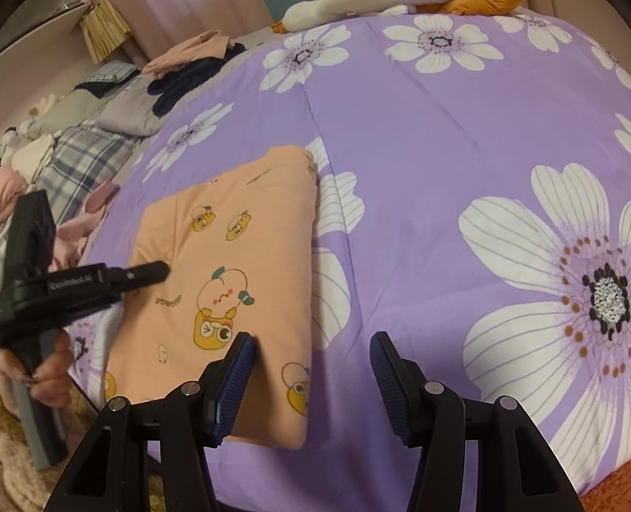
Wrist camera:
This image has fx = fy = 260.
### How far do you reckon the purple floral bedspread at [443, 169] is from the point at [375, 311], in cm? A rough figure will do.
13

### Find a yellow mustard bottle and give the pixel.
not found

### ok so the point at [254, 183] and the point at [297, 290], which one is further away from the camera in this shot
point at [254, 183]

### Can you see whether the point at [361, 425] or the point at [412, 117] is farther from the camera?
point at [412, 117]

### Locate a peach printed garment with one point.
[238, 276]

